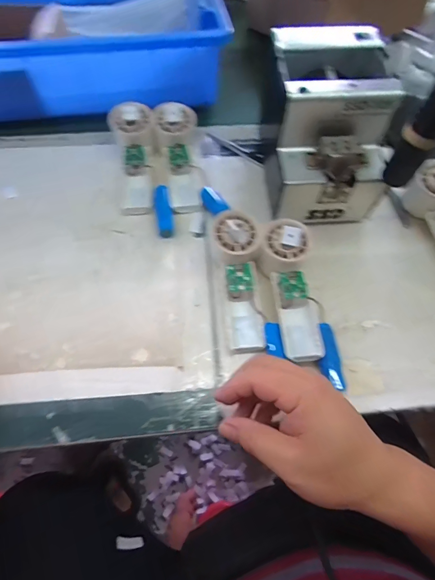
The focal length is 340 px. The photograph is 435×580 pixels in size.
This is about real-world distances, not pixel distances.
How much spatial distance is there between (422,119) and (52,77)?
0.474 metres

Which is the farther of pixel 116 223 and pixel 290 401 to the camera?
pixel 116 223

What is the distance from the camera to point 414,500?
0.226m

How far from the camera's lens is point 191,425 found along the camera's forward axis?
1.138ft

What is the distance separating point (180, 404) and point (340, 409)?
0.171 metres

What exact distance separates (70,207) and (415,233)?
0.463 metres

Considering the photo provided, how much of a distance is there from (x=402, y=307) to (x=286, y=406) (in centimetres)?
23.1

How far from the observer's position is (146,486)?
0.941 metres

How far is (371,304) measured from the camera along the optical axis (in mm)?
405

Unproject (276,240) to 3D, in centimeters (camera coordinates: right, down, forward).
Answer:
(6.6, -5.6, 38.4)

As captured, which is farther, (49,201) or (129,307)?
(49,201)

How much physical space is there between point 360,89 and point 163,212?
0.851 ft

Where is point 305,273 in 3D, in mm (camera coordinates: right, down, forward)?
(112, -21, 433)

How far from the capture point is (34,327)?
388 mm

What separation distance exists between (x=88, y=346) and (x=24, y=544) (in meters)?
0.295

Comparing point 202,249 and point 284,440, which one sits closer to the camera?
point 284,440

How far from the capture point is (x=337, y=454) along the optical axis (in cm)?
23.1

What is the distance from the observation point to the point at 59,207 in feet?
1.520

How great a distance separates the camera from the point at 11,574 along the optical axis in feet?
1.374

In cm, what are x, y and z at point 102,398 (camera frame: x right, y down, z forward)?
(-12.0, 11.4, 35.7)

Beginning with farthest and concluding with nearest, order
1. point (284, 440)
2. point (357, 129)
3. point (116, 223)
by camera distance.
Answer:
1. point (116, 223)
2. point (357, 129)
3. point (284, 440)

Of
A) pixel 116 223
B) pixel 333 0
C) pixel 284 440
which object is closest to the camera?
pixel 284 440

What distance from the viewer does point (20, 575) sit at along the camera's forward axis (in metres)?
0.425
